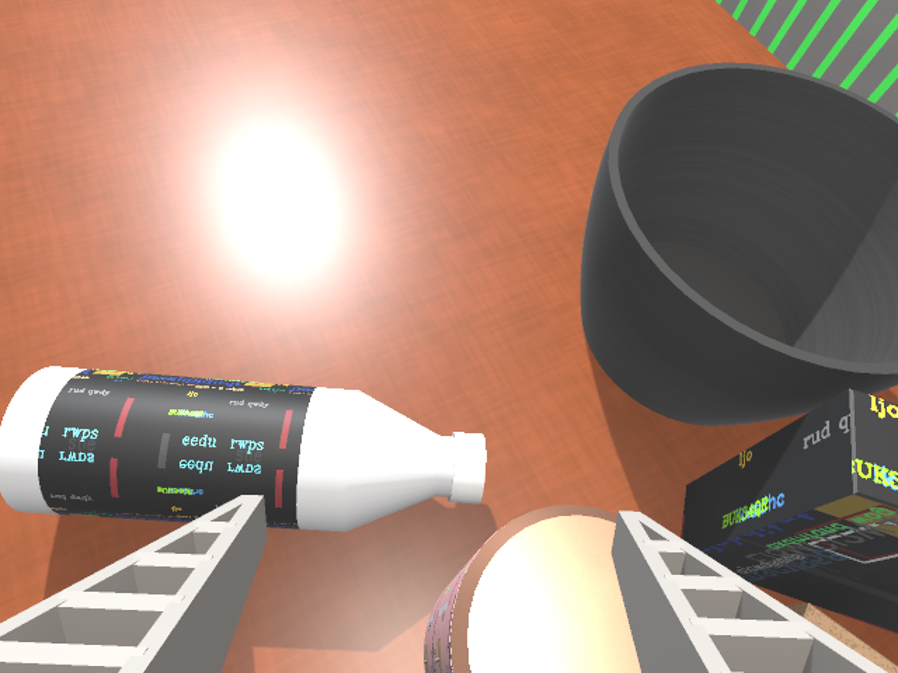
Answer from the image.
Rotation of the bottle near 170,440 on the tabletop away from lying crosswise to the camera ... 2 deg
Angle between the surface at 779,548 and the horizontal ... 90 deg
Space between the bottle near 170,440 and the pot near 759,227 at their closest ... 8 cm
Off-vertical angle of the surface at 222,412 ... 78 deg
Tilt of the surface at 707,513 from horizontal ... 90 deg
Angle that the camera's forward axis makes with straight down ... 30 deg
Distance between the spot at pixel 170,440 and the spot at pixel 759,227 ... 33 cm
